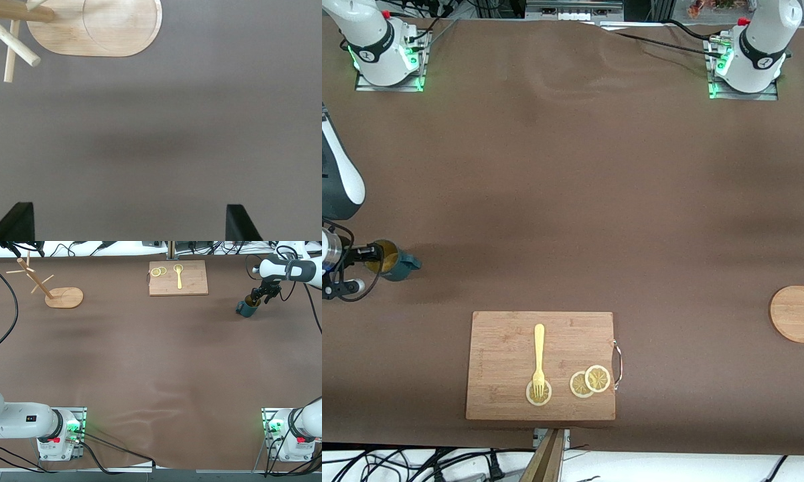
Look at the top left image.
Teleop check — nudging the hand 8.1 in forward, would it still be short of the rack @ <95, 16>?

Yes.

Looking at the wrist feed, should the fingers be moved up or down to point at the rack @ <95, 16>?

In the picture, up.

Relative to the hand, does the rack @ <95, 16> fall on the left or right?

Pretty sure it's left.

